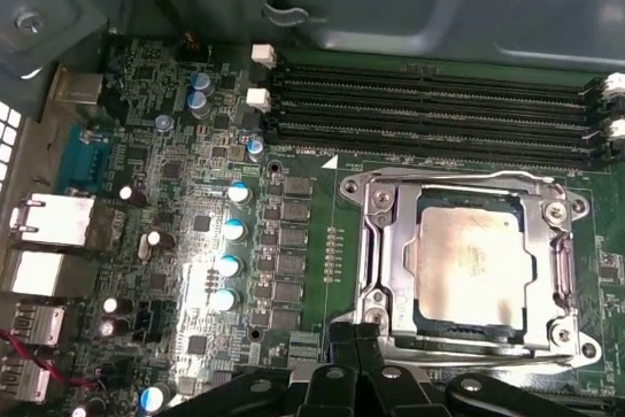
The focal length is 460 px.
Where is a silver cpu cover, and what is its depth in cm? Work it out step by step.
Position in the image: (468, 254)
Edges: (360, 267), (573, 273)
Size in the image = sqrt((573 - 360)**2 + (273 - 267)**2) = 213 px
Actual size ~ 8.2 cm
Distance = focal length * actual size / size in the image = 460 * 8.2 / 213 = 17.7 cm
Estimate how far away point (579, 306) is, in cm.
17.6
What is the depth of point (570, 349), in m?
0.167
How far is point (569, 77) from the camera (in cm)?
20.1
